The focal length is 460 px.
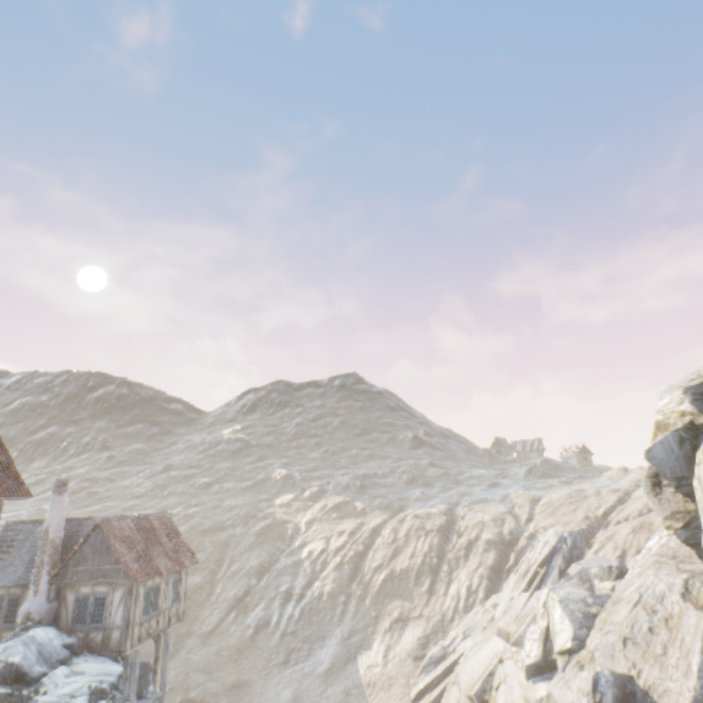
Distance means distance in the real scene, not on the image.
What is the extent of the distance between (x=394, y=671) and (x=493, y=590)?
12.1 m

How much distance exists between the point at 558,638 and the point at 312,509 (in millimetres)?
49208

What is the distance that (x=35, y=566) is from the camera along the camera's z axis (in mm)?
24634

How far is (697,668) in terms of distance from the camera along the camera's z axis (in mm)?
19544

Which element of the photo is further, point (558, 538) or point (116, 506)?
point (116, 506)

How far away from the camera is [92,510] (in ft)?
245

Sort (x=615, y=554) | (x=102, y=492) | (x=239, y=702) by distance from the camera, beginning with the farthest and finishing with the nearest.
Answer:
(x=102, y=492) > (x=615, y=554) > (x=239, y=702)

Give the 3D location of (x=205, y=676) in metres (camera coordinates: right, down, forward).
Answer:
(-12.23, 27.05, 41.10)

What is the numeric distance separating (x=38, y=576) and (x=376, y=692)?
87.1ft

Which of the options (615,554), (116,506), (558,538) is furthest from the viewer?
(116,506)

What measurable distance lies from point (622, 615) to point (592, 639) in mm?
2204

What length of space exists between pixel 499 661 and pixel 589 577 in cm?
801

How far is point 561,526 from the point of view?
5169cm

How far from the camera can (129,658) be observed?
24.8 m

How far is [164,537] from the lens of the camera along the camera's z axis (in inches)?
1167

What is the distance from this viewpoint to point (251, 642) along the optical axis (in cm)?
4491

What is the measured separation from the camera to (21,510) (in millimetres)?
74343

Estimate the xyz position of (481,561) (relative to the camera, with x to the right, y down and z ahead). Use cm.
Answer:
(1348, 2149, 4947)

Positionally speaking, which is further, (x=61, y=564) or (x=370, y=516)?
(x=370, y=516)

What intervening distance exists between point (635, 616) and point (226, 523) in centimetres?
5510

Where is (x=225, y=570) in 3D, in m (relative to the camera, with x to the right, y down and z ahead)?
(-14.71, 25.42, 56.44)

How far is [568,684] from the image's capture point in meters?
25.1

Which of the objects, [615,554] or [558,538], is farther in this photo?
[615,554]
